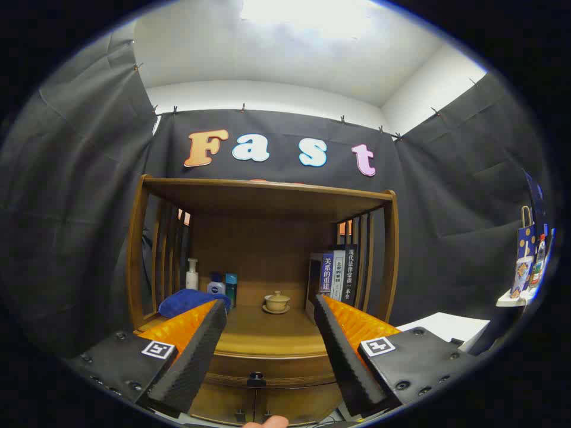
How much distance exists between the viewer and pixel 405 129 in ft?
5.358

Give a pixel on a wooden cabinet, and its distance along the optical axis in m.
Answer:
(266,203), 0.545 m

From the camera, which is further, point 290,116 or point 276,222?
point 290,116

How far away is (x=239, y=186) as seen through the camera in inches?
16.63

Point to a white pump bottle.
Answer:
[193, 274]

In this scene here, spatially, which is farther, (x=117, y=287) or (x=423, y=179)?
(x=423, y=179)

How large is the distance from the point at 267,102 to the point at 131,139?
4.487ft

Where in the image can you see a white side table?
(444,327)

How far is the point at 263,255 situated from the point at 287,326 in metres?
0.330

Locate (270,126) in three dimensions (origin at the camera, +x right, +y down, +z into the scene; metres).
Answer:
(-0.116, -0.864, 1.512)

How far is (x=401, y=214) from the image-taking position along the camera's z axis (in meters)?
1.426

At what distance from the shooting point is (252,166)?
136.6cm

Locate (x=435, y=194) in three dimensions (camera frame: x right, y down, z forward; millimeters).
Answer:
(1176, -187, 1179)

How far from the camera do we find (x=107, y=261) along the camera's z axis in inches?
28.64

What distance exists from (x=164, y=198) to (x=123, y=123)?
3.382ft

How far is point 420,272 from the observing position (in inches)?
44.64

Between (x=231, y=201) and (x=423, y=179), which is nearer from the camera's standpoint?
(x=231, y=201)

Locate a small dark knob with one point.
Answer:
[256,376]

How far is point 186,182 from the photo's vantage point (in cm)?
40.4

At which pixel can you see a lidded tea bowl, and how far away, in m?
(276, 302), 0.612 m

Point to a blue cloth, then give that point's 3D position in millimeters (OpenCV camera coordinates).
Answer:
(185, 300), at (-296, 298, 476)

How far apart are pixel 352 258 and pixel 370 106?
245.7 cm

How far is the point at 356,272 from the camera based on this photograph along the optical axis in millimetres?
552
